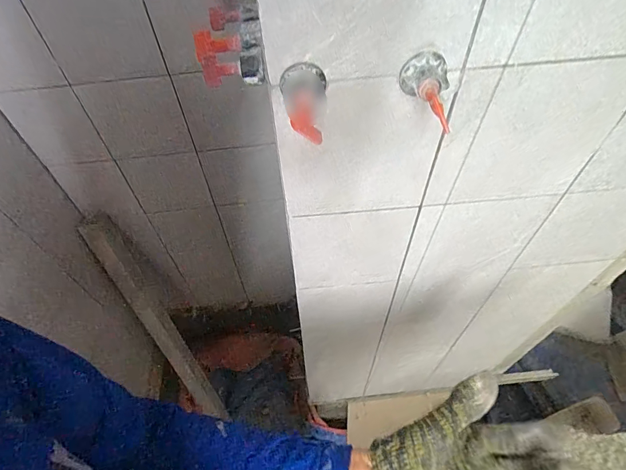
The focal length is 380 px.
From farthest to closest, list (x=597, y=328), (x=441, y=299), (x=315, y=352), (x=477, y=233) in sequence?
(x=597, y=328) → (x=315, y=352) → (x=441, y=299) → (x=477, y=233)

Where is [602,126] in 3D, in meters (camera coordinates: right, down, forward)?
(0.245, -0.091, 0.329)

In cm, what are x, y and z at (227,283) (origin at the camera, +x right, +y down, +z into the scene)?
(-24.2, 13.8, 105.7)

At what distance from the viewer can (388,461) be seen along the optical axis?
333mm

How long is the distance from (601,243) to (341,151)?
37.6 cm

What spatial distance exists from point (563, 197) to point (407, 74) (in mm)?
245

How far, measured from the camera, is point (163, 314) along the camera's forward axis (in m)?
1.018

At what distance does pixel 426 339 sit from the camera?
0.703 metres

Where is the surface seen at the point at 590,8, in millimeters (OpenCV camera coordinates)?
(175, -143, 248)

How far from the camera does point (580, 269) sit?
1.748ft

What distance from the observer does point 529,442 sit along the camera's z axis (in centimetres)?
34.8

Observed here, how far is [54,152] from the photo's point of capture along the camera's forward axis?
64.2 centimetres

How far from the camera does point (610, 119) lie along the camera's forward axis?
32.4cm

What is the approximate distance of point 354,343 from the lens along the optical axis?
696 millimetres

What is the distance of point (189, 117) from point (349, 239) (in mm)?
366

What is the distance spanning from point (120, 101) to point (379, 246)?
451mm

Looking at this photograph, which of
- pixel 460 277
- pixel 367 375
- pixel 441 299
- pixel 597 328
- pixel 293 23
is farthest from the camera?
pixel 597 328

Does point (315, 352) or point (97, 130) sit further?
point (315, 352)

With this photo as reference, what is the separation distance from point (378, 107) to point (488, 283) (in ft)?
1.188

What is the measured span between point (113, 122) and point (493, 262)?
24.39 inches

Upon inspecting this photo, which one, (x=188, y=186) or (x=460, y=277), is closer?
(x=460, y=277)

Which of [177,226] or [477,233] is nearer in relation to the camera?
[477,233]

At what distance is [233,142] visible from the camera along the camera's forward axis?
675 millimetres
